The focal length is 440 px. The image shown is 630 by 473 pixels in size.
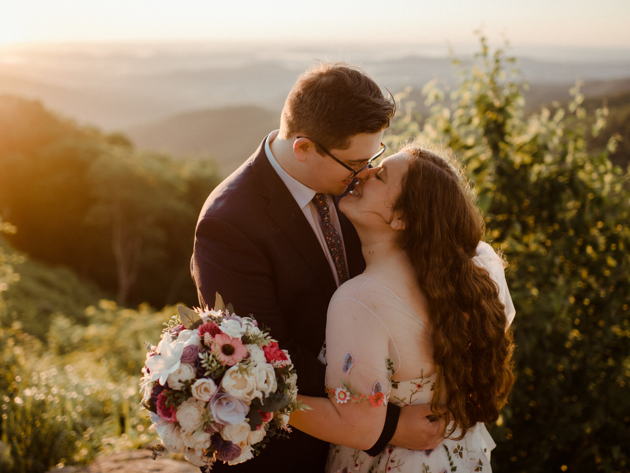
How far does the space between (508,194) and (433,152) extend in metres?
1.78

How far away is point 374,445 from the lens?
2.18 m

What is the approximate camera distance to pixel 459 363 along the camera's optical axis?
2.11 meters

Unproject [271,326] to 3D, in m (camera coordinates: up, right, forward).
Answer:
(-0.46, -0.22, 2.30)

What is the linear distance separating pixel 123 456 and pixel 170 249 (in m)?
25.3

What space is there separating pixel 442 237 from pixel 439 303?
12.4 inches

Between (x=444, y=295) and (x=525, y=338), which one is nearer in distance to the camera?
(x=444, y=295)

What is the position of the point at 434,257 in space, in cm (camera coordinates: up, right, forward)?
(-10, 57, 210)

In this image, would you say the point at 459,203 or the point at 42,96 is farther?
the point at 42,96

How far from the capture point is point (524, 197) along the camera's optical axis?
3803 millimetres

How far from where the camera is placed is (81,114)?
28.5 metres

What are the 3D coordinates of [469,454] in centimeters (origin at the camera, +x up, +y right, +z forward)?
(-119, 84, 241)

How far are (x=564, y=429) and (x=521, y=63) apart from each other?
3.01 m

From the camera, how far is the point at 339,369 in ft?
6.35

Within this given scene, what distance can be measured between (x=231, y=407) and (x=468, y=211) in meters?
1.42

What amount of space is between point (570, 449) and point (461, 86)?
10.5 ft

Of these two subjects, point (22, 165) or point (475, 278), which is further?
point (22, 165)

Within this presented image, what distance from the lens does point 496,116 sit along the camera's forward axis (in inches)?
146

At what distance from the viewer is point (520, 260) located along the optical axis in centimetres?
363

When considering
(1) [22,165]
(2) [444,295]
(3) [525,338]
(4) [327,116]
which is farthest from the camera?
(1) [22,165]

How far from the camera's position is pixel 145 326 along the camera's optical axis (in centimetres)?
975

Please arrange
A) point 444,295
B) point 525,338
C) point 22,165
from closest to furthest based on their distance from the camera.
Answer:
1. point 444,295
2. point 525,338
3. point 22,165

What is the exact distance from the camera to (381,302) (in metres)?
2.00
